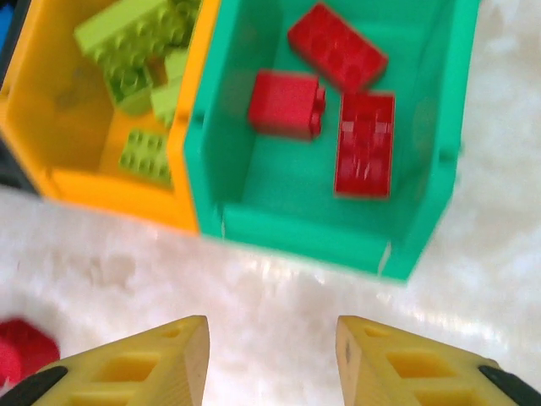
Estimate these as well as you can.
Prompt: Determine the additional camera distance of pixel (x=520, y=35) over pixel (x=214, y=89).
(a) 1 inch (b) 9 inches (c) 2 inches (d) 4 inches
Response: c

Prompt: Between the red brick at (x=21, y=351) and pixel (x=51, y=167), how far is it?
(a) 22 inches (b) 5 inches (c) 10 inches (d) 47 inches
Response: b

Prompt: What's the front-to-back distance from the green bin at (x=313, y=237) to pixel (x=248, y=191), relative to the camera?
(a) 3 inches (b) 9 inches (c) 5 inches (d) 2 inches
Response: d

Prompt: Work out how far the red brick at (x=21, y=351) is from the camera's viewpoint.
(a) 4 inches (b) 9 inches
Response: b

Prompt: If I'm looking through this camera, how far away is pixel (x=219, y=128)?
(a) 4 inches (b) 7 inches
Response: b

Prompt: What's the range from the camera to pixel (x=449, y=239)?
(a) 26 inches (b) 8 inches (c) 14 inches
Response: b

